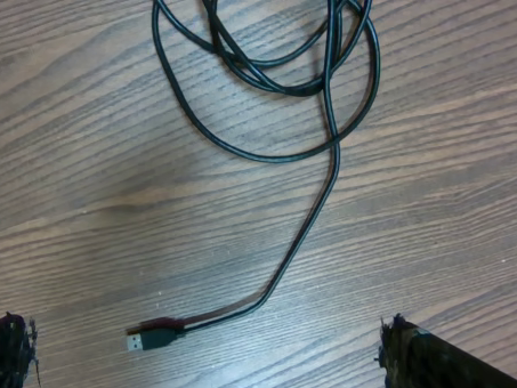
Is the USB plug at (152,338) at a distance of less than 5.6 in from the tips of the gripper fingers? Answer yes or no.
No.
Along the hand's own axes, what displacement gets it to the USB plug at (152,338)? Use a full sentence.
The hand-frame displacement from the fingertips to the USB plug at (152,338) is 48 mm left, 156 mm down and 151 mm forward.
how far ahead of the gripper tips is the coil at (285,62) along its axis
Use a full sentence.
The approach depth from the fingertips to the coil at (285,62) is about 219 mm.
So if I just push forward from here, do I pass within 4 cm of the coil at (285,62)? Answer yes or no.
No.
